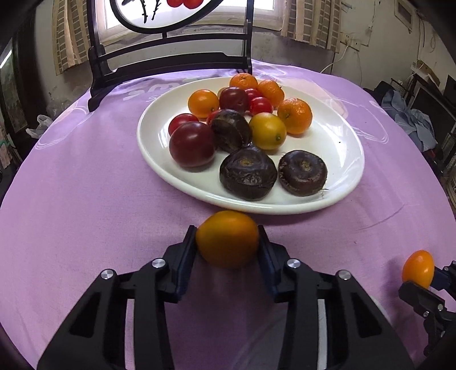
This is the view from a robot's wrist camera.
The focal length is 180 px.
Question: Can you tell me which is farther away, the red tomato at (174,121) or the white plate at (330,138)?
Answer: The white plate.

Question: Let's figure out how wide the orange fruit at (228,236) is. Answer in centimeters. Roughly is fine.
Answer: 4 centimeters.

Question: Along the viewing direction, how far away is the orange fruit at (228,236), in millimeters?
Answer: 94 millimeters.

